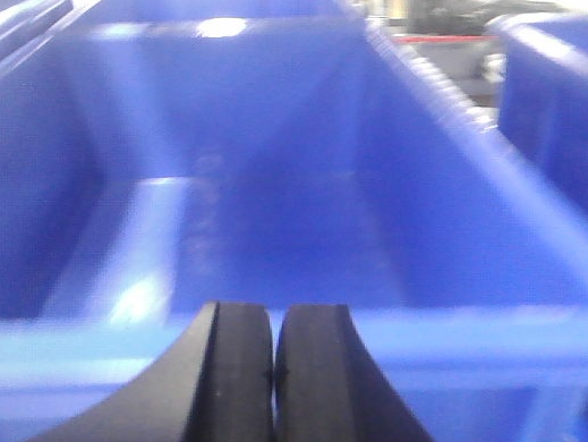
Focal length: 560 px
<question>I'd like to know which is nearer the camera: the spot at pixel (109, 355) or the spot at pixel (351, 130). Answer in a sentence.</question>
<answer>For the spot at pixel (109, 355) versus the spot at pixel (351, 130), closer to the camera is the spot at pixel (109, 355).</answer>
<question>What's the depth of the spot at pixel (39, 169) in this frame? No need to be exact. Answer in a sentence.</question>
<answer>The spot at pixel (39, 169) has a depth from the camera of 491 millimeters.</answer>
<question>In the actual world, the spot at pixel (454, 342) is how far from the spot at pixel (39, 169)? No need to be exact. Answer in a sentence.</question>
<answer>The real-world distance between the spot at pixel (454, 342) and the spot at pixel (39, 169) is approximately 424 millimeters.</answer>
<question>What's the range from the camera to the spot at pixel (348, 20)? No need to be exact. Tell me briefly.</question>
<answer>The spot at pixel (348, 20) sits 589 millimeters from the camera.</answer>
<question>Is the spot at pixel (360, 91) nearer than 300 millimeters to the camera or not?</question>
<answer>No</answer>
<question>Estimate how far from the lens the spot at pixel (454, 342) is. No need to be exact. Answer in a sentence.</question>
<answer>From where the picture was taken, the spot at pixel (454, 342) is about 184 millimeters away.</answer>
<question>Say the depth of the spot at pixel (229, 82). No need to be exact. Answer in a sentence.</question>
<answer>The picture puts the spot at pixel (229, 82) at a depth of 593 millimeters.</answer>
